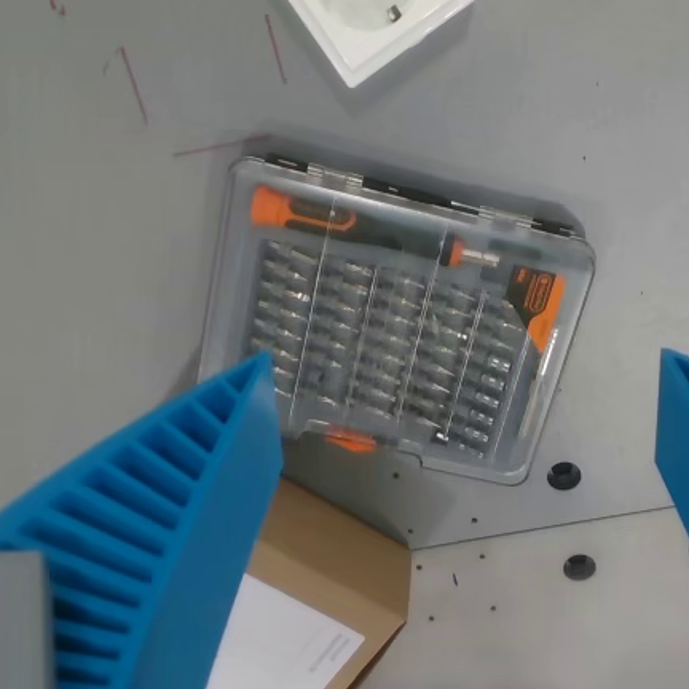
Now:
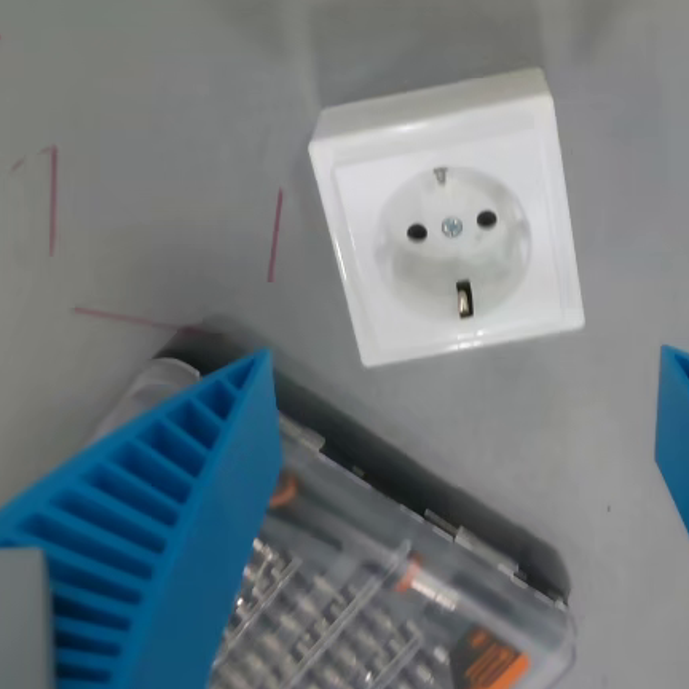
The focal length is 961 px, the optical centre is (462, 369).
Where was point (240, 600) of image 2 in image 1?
[355, 314]
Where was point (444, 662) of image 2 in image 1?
[509, 306]
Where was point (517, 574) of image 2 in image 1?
[534, 225]
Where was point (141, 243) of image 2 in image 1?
[195, 90]
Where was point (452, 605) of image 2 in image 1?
[495, 259]
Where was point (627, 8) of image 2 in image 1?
out of view
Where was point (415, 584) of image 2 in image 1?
[463, 254]
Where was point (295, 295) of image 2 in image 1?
[304, 85]
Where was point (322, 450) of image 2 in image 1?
[364, 184]
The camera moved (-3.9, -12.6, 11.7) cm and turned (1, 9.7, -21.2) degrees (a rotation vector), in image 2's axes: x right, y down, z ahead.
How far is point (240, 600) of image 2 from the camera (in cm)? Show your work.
In image 1: (355, 314)
Lens distortion: small
Corrected for the turn = (355, 314) rotated by (-1, -9.7, 21.2) degrees = (215, 263)
Disparity in y = 263 - 600 = -337 px
Pixels from centre = 263 - 369 = -106 px
Depth = (focal length * move down - pixels from centre * move ahead) / disparity = (961 * (-12.6) - (-106) * 11.7) / (-337) = (-12108.6 - (-1240.2)) / (-337) = -10868.4 / (-337) = 32.3 cm
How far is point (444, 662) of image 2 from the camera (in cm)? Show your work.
In image 1: (509, 306)
Lens distortion: small
Corrected for the turn = (509, 306) rotated by (-1, -9.7, 21.2) degrees = (366, 314)
Disparity in y = 314 - 662 = -348 px
Pixels from centre = 314 - 369 = -55 px
Depth = (focal length * move down - pixels from centre * move ahead) / disparity = (961 * (-12.6) - (-55) * 11.7) / (-348) = (-12108.6 - (-643.5)) / (-348) = -11465.1 / (-348) = 32.9 cm
